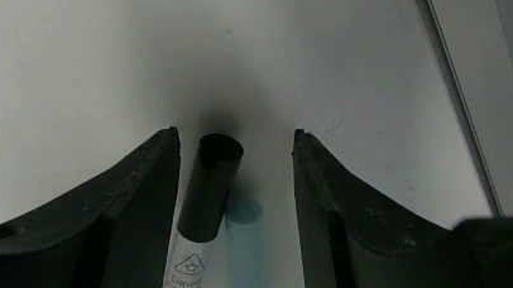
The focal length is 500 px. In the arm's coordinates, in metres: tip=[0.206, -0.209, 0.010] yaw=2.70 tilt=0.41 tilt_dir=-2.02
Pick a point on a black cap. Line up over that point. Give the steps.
Black cap: at (219, 157)
Going straight down, the gripper lands at: (237, 125)
Gap right in the picture ≈ -0.005 m
Gap up in the picture ≈ -0.006 m
Picture right, in the arm's axes = (cos(yaw), sin(yaw)) = (cos(2.70), sin(2.70)) = (-0.904, 0.427)
Picture up, in the arm's axes = (-sin(yaw), cos(yaw)) = (-0.427, -0.904)
Move = gap right × picture right + gap up × picture up = -0.005 × (-0.904, 0.427) + (-0.006) × (-0.427, -0.904) = (0.007, 0.003) m
Goal = tip + move = (0.206, -0.209) + (0.007, 0.003) = (0.213, -0.206) m
Distance to move = √(0.007² + 0.003²) = 0.008 m
Lined up before moving (within 0.02 m)? 0.008 < 0.02, so yes
